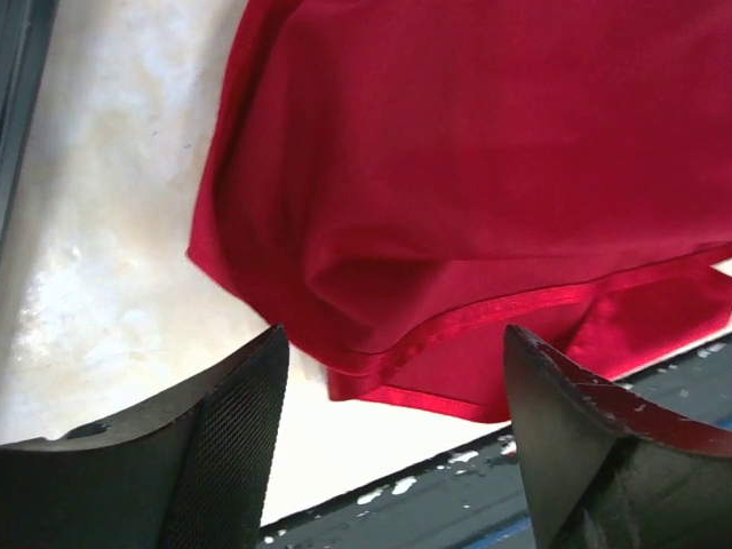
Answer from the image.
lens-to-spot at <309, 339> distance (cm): 17.0
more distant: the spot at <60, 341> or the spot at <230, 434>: spot at <60, 341>
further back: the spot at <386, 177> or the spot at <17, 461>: spot at <386, 177>
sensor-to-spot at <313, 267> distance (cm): 16.2
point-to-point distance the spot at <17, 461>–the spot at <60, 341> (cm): 13.8
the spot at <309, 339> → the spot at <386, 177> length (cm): 6.0
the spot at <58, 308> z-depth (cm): 16.1
